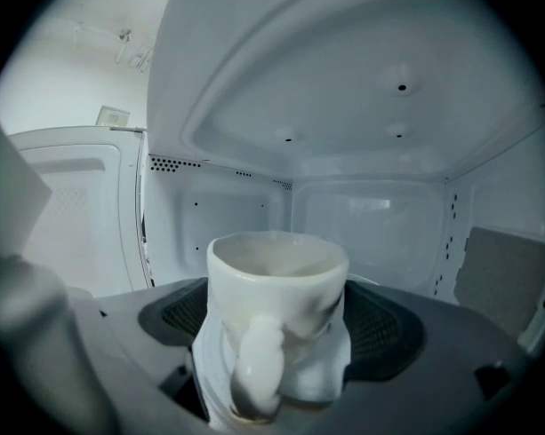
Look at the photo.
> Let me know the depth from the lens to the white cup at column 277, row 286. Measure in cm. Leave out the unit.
5.0
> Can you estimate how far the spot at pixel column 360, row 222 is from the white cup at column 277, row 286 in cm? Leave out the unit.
21.9
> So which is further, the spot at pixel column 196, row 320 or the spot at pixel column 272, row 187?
spot at pixel column 272, row 187
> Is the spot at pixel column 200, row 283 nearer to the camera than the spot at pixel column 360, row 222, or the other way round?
spot at pixel column 200, row 283
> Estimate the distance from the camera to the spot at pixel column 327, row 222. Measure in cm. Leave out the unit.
25.4
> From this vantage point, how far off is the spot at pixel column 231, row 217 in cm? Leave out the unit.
22.0
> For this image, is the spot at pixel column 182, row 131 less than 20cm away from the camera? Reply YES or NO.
YES
